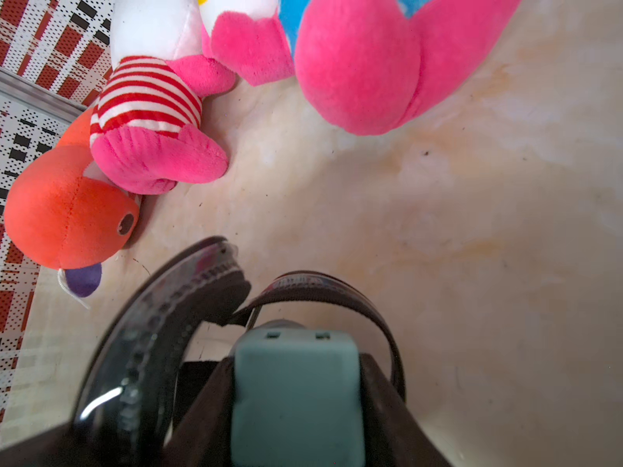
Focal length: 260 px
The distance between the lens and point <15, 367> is 45.5 cm.
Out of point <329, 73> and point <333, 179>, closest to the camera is point <329, 73>.
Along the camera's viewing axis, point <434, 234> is 12.7 cm out.
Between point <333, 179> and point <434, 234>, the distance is 6.4 cm.
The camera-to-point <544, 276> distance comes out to 10.5 cm.
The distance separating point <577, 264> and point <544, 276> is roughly 1.0 cm.
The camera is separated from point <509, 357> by 10.5 cm.
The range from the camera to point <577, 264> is 10.1 cm.
